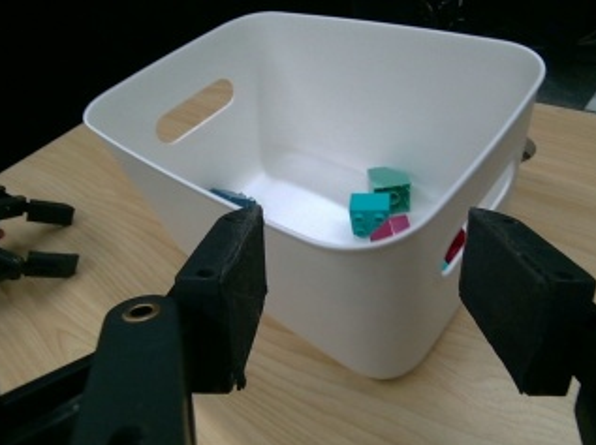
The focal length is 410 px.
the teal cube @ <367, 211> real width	29 mm.
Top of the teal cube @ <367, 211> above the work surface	39 mm.
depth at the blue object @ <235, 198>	366 mm.
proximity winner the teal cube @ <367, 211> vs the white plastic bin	The teal cube.
